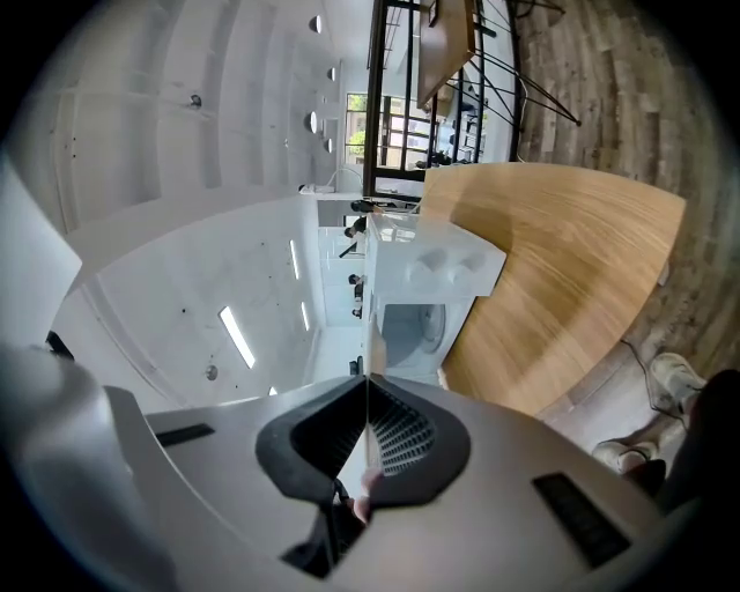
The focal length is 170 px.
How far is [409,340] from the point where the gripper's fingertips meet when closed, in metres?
0.546

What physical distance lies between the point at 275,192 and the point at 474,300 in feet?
8.483

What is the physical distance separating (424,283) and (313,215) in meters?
5.464

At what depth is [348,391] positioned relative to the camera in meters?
0.087

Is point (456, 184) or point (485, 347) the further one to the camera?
point (456, 184)

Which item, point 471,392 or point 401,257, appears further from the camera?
point 471,392

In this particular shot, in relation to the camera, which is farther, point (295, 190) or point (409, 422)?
point (295, 190)

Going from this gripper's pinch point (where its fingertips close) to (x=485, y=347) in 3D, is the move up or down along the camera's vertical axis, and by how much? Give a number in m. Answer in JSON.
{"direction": "down", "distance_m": 0.066}

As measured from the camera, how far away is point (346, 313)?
6.632m

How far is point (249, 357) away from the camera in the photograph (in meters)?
2.483

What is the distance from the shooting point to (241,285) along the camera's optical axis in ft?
10.433

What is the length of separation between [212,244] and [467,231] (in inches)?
140.55

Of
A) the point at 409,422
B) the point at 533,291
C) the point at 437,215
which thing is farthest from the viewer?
the point at 437,215

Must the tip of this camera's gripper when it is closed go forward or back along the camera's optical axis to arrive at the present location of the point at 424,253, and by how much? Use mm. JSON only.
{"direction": "forward", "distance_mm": 153}

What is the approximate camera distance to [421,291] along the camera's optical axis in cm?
30.3

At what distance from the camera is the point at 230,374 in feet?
9.129

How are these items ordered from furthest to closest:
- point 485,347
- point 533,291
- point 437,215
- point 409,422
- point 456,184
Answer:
point 437,215 → point 456,184 → point 485,347 → point 533,291 → point 409,422

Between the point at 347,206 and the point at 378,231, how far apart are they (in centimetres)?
532.4

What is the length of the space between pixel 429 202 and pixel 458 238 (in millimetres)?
434

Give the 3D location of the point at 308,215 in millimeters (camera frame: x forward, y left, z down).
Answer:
(4859, 1893, -2363)

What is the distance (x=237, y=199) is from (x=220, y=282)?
214.4cm

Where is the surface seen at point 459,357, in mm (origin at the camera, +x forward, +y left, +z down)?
(433, -243, 176)

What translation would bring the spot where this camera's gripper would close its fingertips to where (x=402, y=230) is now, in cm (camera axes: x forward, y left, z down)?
(20.1, -6.6, -16.9)

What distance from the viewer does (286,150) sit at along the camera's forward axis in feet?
11.763

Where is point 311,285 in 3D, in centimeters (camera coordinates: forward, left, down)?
(601.7, 210.3, -31.2)

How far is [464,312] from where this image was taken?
0.383m

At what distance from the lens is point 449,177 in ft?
1.553
